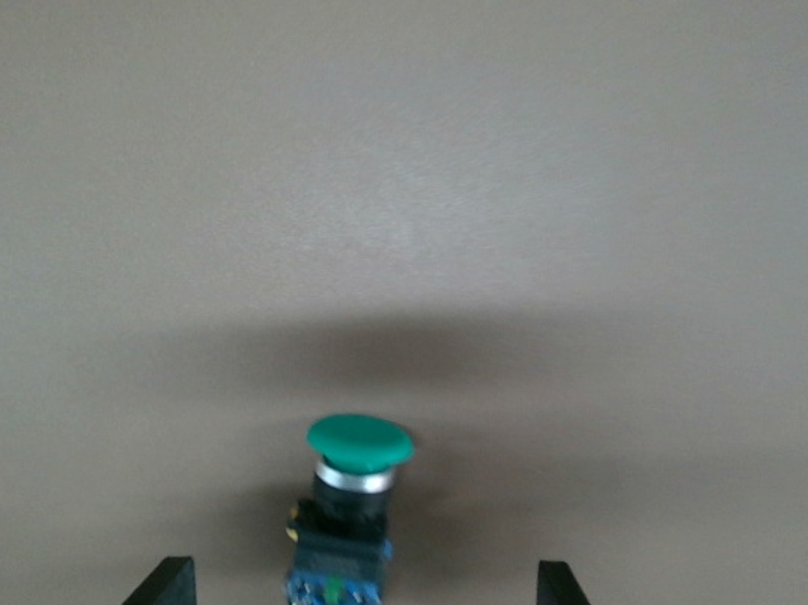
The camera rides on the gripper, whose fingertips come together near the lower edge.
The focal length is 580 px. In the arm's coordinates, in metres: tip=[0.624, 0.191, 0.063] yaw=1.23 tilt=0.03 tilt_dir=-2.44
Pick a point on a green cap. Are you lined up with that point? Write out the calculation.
Green cap: at (357, 444)
Where the gripper would land: (382, 514)
Error right in the picture ≈ -0.007 m
Error up in the picture ≈ 0.027 m
Picture right, in the arm's axes = (cos(yaw), sin(yaw)) = (cos(1.23), sin(1.23)) = (0.334, 0.942)
Picture up, in the arm's axes = (-sin(yaw), cos(yaw)) = (-0.942, 0.334)
Move = error right × picture right + error up × picture up = -0.007 × (0.334, 0.942) + 0.027 × (-0.942, 0.334) = (-0.028, 0.002) m
Goal = tip + move = (0.624, 0.191) + (-0.028, 0.002) = (0.596, 0.193) m
Distance to move = √((-0.028)² + 0.002²) = 0.028 m
Lined up (within 0.02 m)? 0.028 ≥ 0.02, so no
